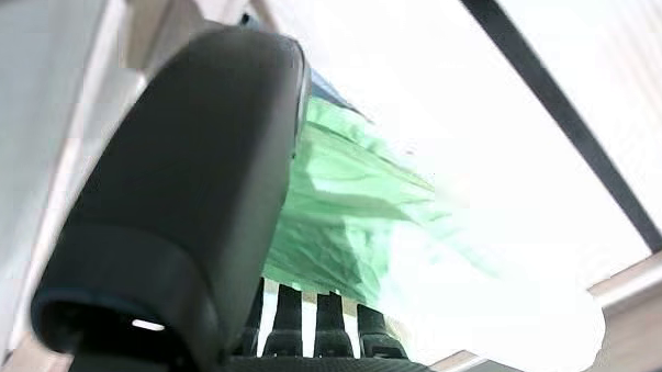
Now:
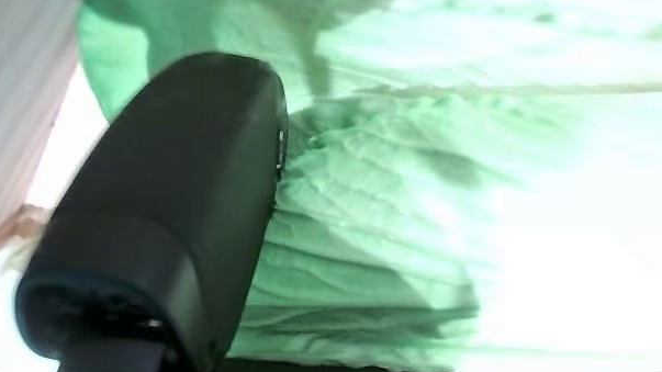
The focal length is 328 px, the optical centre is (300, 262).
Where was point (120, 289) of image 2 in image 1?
on the gripper
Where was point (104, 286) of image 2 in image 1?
on the gripper
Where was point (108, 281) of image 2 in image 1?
on the gripper
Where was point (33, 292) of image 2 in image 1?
on the gripper
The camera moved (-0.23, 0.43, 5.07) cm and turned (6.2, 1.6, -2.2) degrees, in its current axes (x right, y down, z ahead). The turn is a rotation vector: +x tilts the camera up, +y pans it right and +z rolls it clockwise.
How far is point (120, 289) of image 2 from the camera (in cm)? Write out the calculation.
Same point in image 1: it moves with the camera, so can't triangulate
Depth ≈ 5.1 cm
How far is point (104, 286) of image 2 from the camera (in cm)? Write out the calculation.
Same point in image 1: it moves with the camera, so can't triangulate
Depth ≈ 5.2 cm
